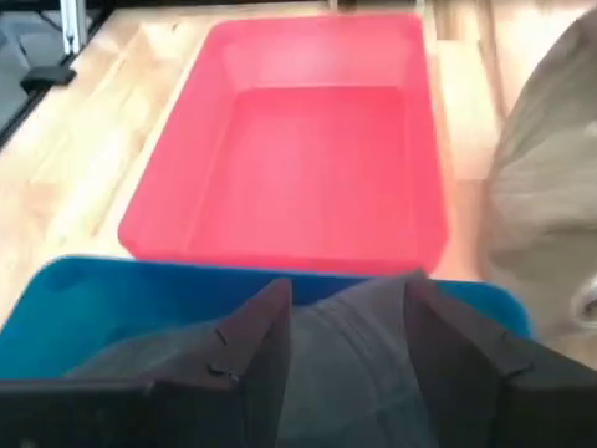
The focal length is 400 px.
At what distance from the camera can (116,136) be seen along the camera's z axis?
405 millimetres

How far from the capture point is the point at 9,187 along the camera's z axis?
1.241 ft

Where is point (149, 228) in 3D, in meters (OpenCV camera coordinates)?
(-0.095, 0.003, 0.263)

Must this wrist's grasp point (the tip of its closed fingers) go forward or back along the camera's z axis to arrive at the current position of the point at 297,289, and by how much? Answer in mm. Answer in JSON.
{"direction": "forward", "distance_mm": 100}

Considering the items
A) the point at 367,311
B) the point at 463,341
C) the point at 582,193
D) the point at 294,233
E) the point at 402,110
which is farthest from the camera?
the point at 402,110

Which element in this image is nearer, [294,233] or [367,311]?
[367,311]

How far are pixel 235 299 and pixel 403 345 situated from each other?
0.104m

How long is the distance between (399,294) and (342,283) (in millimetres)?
37

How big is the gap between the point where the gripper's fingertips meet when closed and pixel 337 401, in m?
0.064

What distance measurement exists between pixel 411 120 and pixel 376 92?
0.062 meters

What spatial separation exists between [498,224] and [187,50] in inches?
16.03

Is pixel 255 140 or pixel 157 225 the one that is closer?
pixel 157 225

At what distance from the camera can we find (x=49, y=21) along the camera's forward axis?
1.982ft

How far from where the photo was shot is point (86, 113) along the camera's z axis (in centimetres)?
43.5

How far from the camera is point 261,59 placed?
15.66 inches

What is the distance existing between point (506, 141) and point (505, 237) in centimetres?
7.1

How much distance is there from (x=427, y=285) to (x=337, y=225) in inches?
8.22

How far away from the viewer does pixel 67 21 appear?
0.516 meters

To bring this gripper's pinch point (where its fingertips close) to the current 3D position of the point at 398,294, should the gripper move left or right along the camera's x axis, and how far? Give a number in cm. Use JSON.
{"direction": "right", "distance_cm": 2.8}

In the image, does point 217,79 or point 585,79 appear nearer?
point 585,79

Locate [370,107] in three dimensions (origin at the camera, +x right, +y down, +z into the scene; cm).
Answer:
(6.9, -11.1, 38.4)

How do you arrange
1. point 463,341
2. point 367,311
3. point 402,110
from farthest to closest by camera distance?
point 402,110, point 367,311, point 463,341

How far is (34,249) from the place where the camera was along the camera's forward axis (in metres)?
0.330

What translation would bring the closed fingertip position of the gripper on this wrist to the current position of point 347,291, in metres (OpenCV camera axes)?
(0.007, 0.011, 0.070)

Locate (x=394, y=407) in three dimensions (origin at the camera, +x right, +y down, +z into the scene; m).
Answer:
(0.037, 0.069, 0.150)

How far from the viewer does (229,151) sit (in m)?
0.373

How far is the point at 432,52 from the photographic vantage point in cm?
42.8
